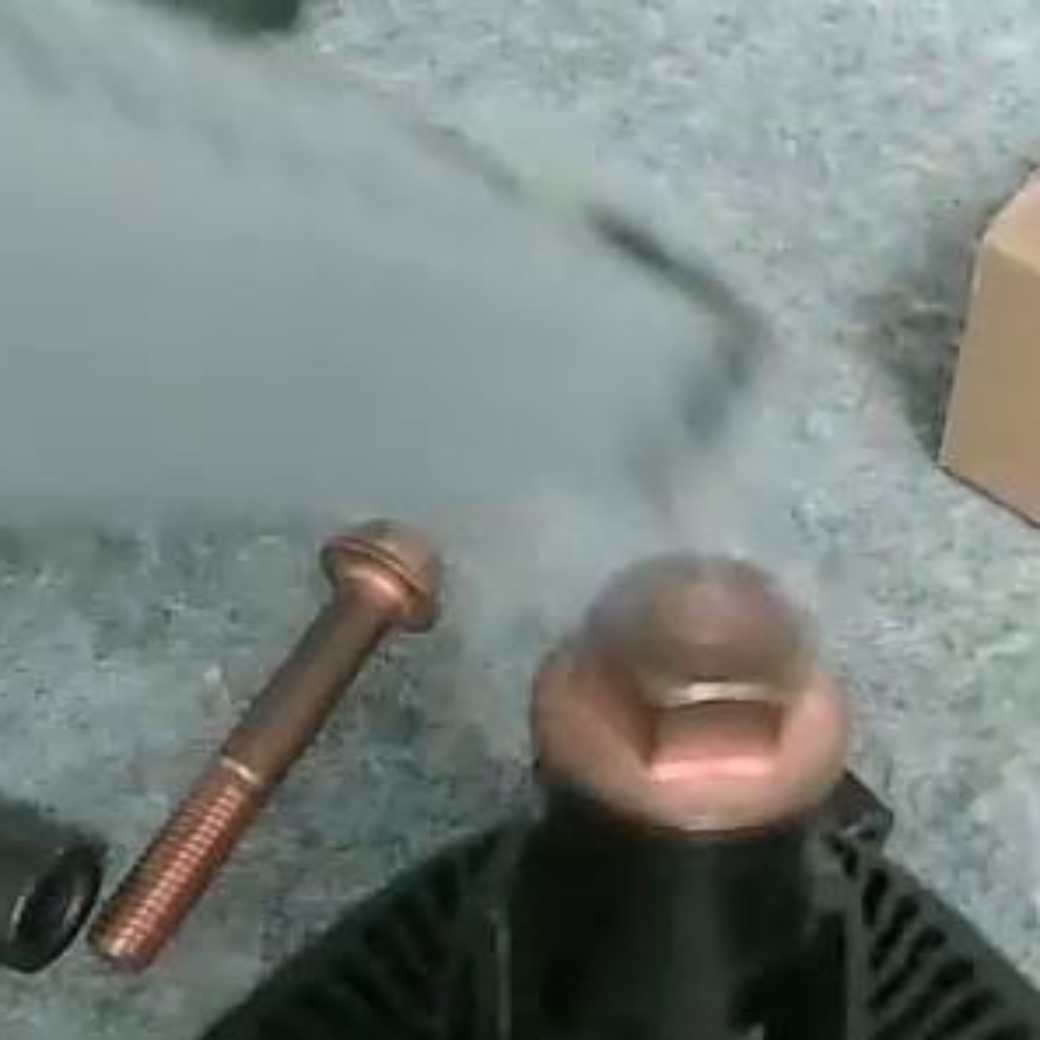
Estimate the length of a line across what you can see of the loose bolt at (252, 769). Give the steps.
Real size ~ 7.6 cm
Opposite edges: (123, 965), (412, 530)
Size in the image = sqrt((412 - 123)**2 + (965 - 530)**2) = 522 px
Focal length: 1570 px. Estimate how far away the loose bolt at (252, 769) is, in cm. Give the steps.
Depth = focal length * real size / size in the image = 1570 * 7.6 / 522 = 22.9 cm
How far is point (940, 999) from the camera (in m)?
0.102
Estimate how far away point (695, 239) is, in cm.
31.7
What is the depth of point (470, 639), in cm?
25.0
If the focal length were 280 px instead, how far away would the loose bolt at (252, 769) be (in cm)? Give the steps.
Depth = focal length * real size / size in the image = 280 * 7.6 / 522 = 4.1 cm
